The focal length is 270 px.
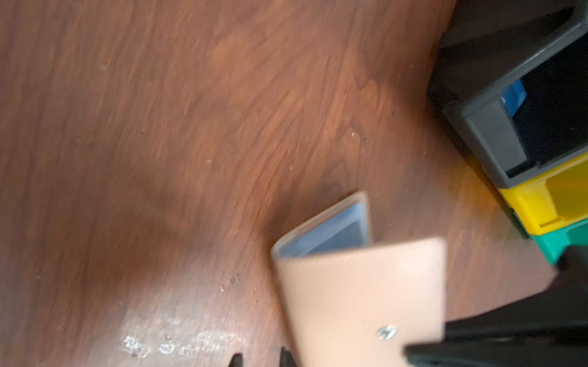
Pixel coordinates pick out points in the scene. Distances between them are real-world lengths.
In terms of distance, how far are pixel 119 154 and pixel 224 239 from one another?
58 millimetres

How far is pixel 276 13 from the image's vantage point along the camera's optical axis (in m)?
0.144

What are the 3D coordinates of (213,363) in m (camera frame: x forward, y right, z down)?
(0.131, -0.042, 0.088)

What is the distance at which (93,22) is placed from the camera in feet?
0.318

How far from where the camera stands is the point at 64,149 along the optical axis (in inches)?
3.63

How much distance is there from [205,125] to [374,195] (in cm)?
13.0

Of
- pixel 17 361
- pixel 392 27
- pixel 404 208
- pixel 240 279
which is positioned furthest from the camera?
pixel 404 208

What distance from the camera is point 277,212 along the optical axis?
0.497ft

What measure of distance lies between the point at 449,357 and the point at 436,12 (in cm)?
22.7

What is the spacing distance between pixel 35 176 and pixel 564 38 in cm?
25.8

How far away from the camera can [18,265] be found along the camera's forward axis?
8.5 cm

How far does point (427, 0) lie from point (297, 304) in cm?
22.4

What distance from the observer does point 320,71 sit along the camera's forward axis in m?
0.164

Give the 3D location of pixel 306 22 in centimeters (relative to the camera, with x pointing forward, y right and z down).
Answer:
(15.6, 0.5, -8.1)

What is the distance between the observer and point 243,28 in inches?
5.26

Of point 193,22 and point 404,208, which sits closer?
point 193,22

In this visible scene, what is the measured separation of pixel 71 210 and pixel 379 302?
0.481 ft

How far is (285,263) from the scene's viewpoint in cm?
14.3

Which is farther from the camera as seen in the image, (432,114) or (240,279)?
(432,114)

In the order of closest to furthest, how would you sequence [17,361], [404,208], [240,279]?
[17,361]
[240,279]
[404,208]

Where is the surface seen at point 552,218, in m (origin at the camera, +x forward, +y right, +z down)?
(0.320, 0.271, 0.036)

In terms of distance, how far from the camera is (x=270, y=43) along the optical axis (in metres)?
0.143

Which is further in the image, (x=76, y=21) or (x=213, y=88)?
(x=213, y=88)
